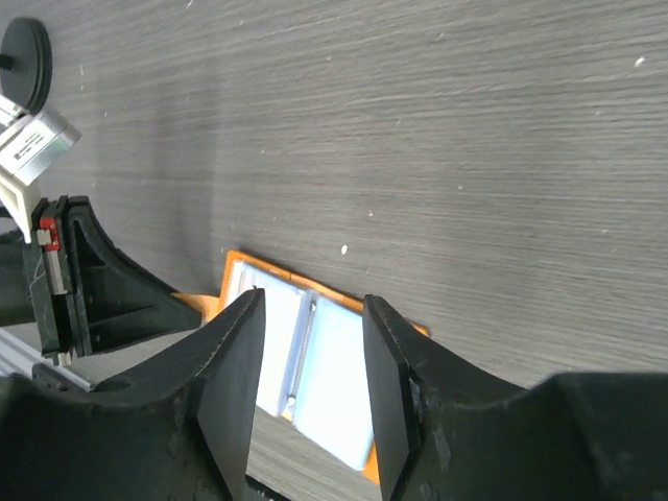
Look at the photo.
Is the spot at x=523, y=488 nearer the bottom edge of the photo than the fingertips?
Yes.
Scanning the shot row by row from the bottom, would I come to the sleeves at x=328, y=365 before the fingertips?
Yes.
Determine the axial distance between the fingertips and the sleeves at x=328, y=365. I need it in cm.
Looks like 4 centimetres.
